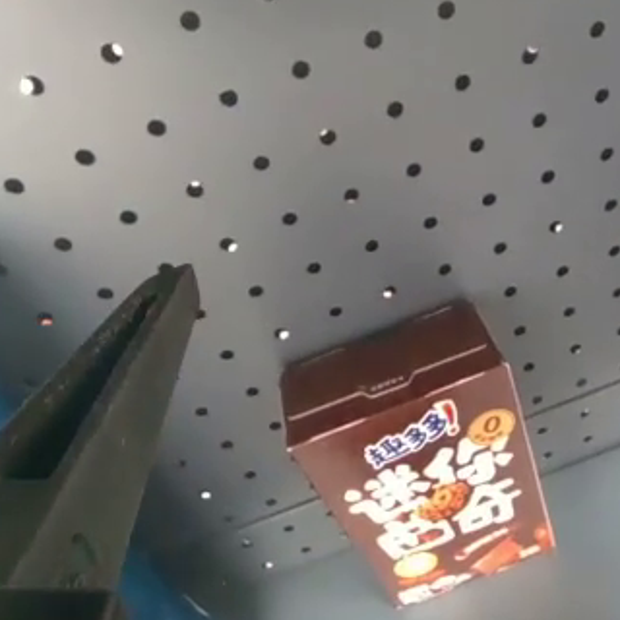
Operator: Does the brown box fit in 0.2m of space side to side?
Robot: Yes.
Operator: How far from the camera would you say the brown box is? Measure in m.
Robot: 0.254
